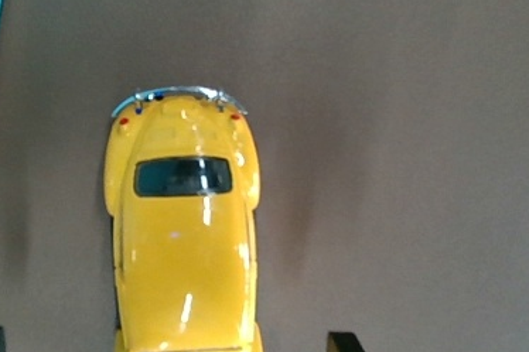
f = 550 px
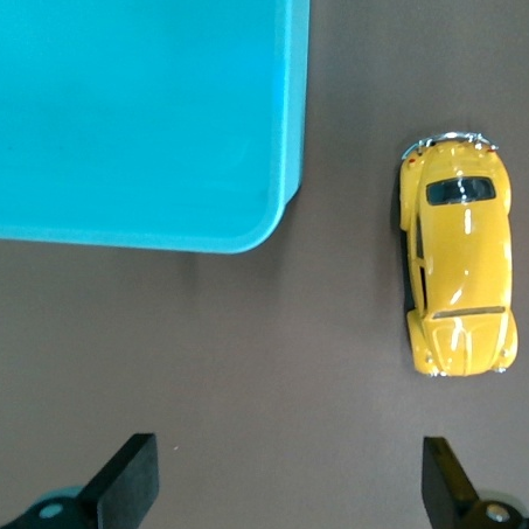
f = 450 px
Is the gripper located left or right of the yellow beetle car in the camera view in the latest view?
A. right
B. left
B. left
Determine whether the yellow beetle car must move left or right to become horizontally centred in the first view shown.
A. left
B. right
B. right
